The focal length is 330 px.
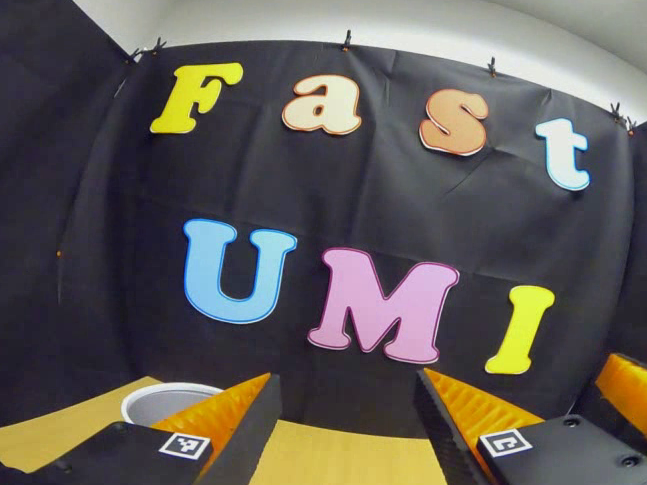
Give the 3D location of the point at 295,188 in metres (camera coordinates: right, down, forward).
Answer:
(-0.051, -0.111, 0.564)

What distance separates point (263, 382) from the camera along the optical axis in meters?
0.127

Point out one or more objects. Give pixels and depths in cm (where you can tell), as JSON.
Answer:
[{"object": "black cloth wall", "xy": [404, 206], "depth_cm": 53.4}, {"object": "wooden worktop", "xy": [344, 475]}]

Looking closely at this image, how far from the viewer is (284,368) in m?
0.596

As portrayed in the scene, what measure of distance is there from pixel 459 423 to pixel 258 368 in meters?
0.582

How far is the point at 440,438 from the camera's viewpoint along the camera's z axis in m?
0.086

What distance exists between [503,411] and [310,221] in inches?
19.64

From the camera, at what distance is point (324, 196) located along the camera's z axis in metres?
0.556

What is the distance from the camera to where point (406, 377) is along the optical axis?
546mm

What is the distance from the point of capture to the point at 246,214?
58.3 centimetres

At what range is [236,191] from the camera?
58.5 centimetres

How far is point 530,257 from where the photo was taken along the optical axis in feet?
1.589

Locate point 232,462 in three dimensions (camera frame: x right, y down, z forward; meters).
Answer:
(-0.029, 0.076, 0.072)

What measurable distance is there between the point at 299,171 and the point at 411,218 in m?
0.223
